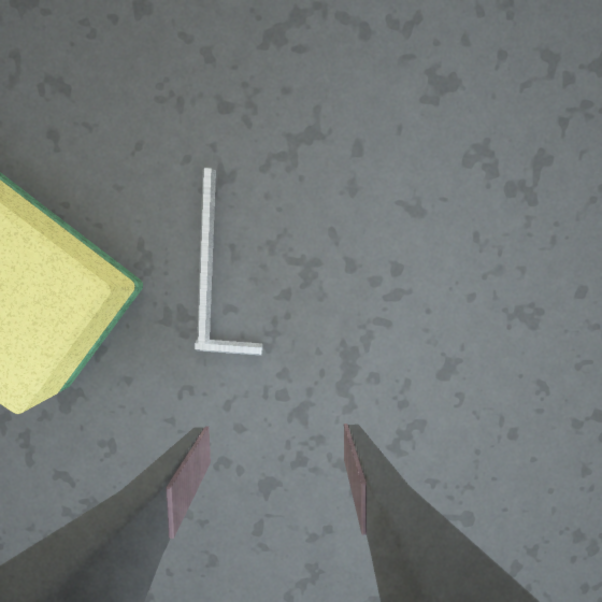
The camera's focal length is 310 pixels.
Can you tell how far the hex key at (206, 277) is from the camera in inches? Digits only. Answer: 5.2
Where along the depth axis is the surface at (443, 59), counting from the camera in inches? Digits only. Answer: 4.9
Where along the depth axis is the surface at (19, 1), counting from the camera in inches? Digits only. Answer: 4.8
